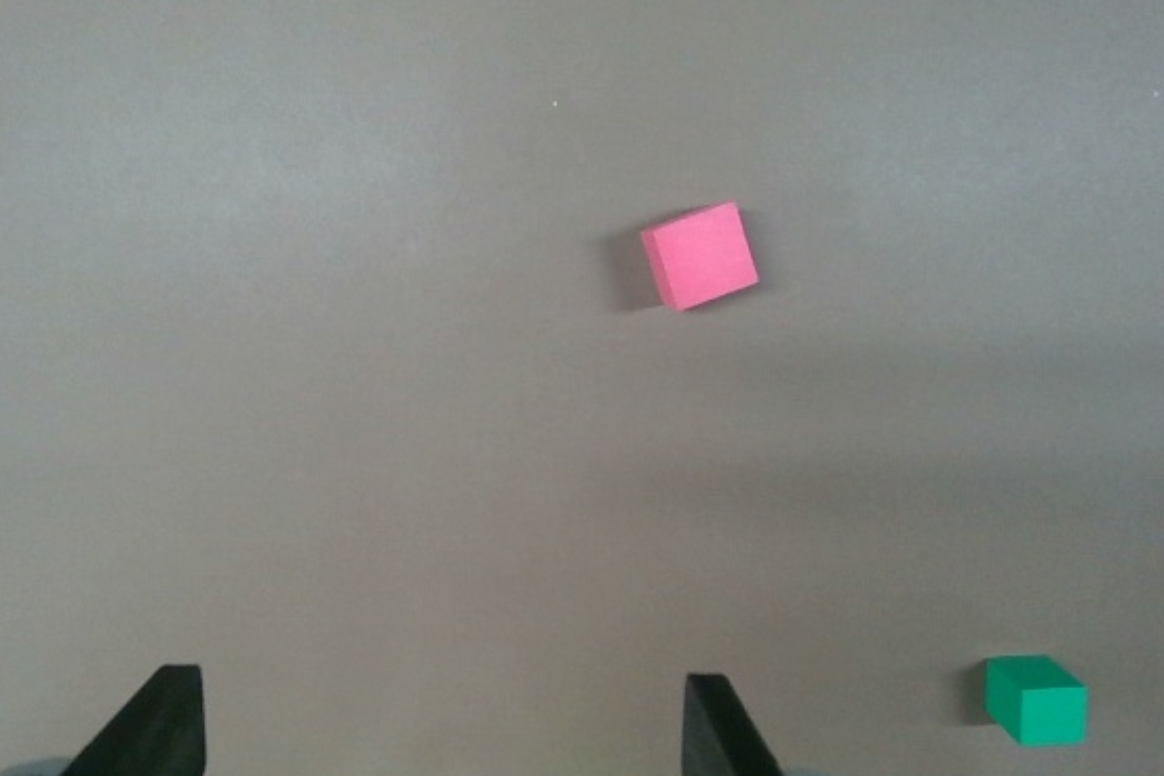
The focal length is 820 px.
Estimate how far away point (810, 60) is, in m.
0.59
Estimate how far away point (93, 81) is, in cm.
61.3
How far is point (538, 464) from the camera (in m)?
0.66
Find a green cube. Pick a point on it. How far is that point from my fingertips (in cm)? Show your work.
Where the fingertips would meet: pixel (444, 718), depth ≈ 16.4 cm
Green cube: pixel (1034, 696), depth ≈ 63.1 cm
Forward = object depth - fingertip depth = 63.1 - 16.4 = 46.7 cm
Right of the fingertips ≈ 43.0 cm
Down from the fingertips ≈ 16.2 cm
Straight-line distance = √(forward² + right² + down²) = √(46.7² + 43.0² + 16.2²) = 65.5 cm
